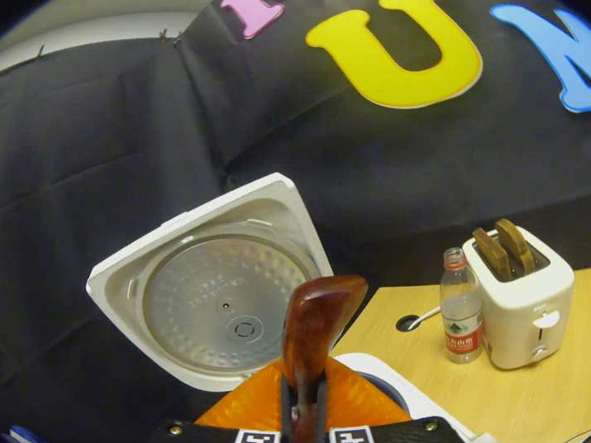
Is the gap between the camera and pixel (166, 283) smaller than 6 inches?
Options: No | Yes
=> No
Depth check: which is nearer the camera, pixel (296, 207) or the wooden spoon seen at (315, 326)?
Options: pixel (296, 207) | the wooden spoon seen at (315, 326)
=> the wooden spoon seen at (315, 326)
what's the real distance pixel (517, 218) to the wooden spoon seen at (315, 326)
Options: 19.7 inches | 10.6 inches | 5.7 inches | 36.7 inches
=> 19.7 inches
